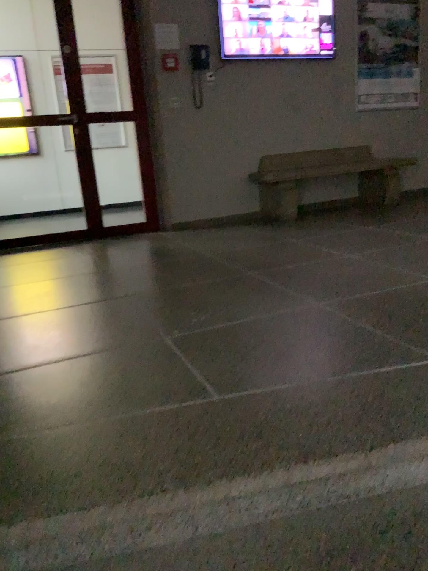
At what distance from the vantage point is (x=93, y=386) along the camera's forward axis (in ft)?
5.08

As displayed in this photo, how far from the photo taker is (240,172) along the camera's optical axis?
475 centimetres

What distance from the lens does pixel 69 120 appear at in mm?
4141

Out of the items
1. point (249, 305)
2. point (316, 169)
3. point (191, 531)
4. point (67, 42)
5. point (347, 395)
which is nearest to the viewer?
point (191, 531)

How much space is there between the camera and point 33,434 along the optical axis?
4.27ft

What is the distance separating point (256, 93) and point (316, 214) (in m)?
1.32

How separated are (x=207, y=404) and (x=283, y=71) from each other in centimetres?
415

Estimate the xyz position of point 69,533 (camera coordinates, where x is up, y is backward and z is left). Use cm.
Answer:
(-55, -103, 31)

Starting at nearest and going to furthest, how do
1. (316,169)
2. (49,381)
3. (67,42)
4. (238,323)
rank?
(49,381) → (238,323) → (67,42) → (316,169)

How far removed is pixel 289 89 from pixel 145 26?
5.01 feet

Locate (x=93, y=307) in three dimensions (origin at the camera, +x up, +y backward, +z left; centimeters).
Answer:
(-14, -234, 59)

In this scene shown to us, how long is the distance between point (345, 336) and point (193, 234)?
2.63 m

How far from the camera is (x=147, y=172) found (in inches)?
174

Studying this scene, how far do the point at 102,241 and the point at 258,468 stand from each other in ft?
10.9

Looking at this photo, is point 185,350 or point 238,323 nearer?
point 185,350

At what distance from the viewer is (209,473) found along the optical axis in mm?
1081

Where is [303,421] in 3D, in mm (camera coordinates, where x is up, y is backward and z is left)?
(-377, -1262, -239)

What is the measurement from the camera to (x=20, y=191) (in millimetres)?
4223

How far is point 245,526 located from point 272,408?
1.03 ft

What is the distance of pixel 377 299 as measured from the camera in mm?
2131

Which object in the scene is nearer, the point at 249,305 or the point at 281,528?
the point at 281,528

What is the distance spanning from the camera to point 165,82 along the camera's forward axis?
14.1ft

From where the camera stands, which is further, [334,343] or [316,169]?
[316,169]
